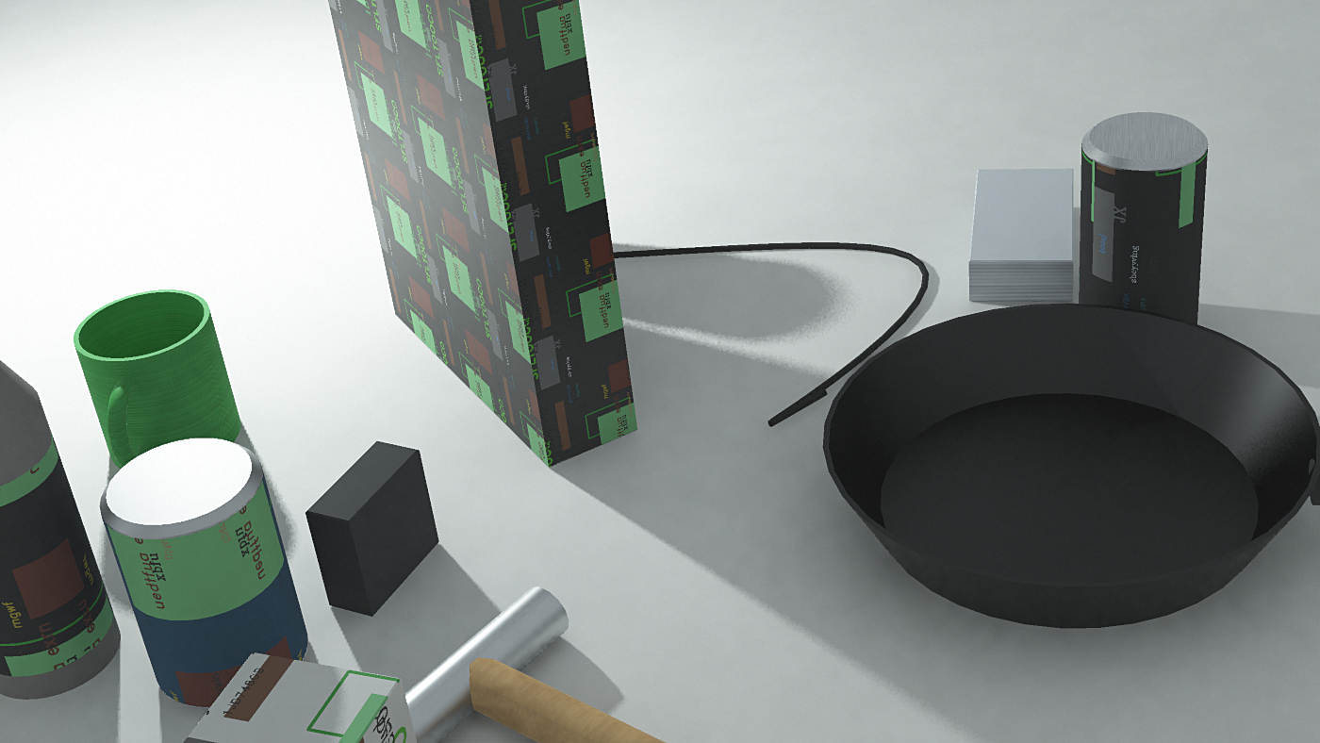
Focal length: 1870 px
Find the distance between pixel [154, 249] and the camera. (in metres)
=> It's 1.284 metres away.
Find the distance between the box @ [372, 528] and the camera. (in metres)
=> It's 0.913 metres away.
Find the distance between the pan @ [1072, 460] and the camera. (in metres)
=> It's 0.967 metres away.
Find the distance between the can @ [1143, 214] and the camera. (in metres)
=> It's 0.996 metres away.
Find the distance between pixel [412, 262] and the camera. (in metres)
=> It's 1.100 metres away.
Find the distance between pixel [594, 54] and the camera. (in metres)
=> It's 1.487 metres away.
